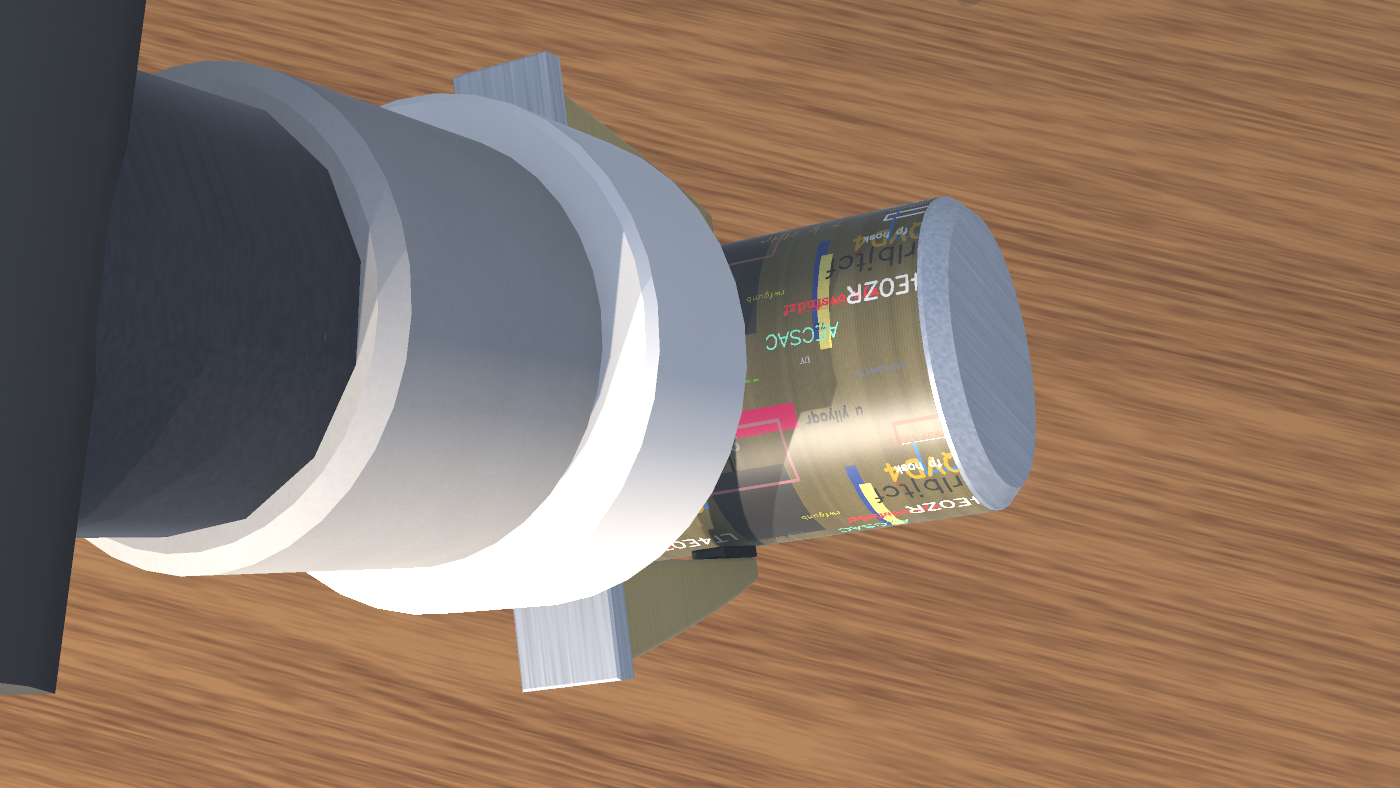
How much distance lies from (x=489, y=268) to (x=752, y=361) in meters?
0.125

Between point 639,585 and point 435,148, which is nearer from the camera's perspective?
point 435,148

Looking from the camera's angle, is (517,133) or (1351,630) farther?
(1351,630)

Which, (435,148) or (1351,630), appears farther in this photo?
(1351,630)

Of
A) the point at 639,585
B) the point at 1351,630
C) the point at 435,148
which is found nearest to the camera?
the point at 435,148

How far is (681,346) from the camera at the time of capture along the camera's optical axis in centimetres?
29.3

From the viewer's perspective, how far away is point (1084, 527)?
574mm

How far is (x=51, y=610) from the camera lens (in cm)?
18.5

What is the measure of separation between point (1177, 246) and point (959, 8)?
104 mm

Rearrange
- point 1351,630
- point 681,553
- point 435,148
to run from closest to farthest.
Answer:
point 435,148
point 681,553
point 1351,630

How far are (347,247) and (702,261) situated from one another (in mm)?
85

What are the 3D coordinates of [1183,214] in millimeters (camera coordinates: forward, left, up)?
(594, -153, 57)

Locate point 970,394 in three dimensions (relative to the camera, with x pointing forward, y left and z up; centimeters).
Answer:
(36.7, -5.3, 0.0)

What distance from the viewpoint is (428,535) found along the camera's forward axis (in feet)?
0.885

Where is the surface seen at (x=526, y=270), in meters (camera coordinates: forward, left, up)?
(0.267, 0.025, 0.018)

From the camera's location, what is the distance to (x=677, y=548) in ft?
1.329

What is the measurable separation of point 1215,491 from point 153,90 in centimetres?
42.3

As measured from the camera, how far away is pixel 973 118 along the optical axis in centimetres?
60.3

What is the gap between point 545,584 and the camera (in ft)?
0.975

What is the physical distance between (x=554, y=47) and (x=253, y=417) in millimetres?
405

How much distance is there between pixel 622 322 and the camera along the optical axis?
0.287 m

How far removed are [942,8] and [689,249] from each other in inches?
13.07

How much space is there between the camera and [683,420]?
11.70 inches
